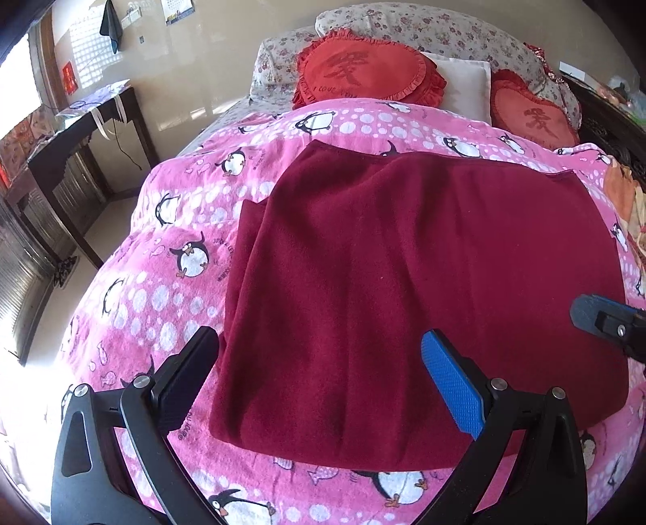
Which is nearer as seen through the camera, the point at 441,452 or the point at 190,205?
the point at 441,452

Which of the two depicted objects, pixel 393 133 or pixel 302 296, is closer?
pixel 302 296

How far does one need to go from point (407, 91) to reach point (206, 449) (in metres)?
0.710

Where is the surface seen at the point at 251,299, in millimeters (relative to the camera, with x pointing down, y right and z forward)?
(24, -46, 162)

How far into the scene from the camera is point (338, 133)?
0.262m

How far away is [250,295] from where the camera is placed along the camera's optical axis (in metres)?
0.163

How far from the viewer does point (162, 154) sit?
4.356 ft

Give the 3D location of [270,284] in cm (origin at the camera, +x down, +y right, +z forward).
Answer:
(1.4, -3.4, 16.9)

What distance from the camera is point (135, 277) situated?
0.202 metres

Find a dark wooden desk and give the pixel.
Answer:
(81, 133)

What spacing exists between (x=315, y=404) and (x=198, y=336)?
0.078 metres

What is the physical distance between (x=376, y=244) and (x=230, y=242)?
0.137 m

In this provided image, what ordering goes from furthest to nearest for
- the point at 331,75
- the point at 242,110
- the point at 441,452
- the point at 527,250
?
1. the point at 242,110
2. the point at 331,75
3. the point at 527,250
4. the point at 441,452

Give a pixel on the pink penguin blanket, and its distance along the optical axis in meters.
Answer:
[161,291], 0.193 meters

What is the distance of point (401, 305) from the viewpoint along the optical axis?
16.0cm

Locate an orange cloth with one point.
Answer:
[630,194]

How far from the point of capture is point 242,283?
17.0 centimetres

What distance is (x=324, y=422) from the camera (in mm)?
121

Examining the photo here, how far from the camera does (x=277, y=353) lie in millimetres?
145

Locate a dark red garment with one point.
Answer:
(403, 263)

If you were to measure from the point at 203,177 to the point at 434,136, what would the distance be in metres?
0.297
